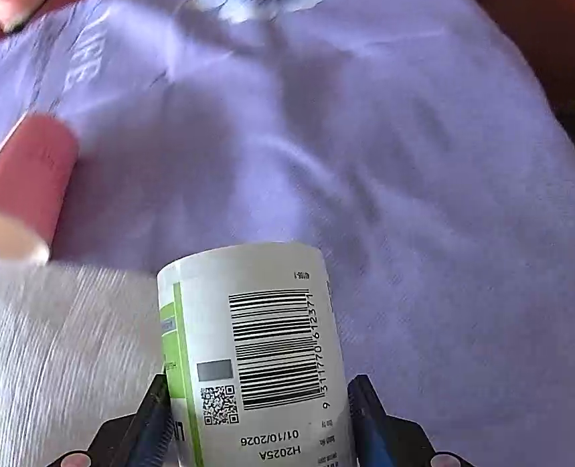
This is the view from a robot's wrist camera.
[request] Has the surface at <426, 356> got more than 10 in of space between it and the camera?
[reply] No.
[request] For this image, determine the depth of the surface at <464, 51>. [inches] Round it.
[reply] Roughly 10 in.
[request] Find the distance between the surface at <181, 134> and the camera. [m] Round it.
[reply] Roughly 0.26 m.
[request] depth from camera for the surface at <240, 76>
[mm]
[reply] Roughly 261 mm.
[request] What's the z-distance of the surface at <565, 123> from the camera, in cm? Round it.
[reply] Roughly 46 cm.
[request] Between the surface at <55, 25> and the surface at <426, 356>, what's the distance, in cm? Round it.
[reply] Roughly 48 cm.
